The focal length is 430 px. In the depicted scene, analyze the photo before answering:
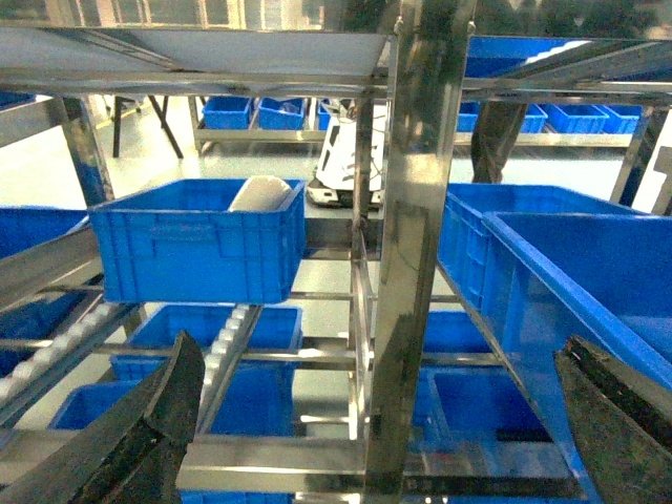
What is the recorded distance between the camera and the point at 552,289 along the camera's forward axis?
406mm

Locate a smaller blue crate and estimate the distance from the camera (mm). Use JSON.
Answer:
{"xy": [200, 242], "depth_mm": 665}

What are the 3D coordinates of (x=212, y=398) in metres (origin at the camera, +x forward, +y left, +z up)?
(0.524, 0.165, -0.167)

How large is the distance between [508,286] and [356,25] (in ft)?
1.377

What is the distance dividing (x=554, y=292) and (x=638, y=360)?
12.1 cm

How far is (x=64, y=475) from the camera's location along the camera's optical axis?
62 millimetres

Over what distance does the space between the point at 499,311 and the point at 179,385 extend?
0.562m

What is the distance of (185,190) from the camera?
1.009m

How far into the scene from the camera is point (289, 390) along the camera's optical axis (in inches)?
38.04

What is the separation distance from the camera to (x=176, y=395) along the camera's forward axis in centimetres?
8.3

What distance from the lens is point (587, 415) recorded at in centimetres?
9.1

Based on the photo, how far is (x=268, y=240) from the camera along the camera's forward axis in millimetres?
679

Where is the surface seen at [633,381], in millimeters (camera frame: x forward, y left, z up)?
(79, -54, -22)

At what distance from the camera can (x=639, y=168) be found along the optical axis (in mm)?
964

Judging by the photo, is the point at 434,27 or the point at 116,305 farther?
the point at 116,305

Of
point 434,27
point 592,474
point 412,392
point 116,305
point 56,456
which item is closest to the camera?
point 56,456

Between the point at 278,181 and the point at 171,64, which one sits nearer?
the point at 171,64

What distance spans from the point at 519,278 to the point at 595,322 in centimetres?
19.3
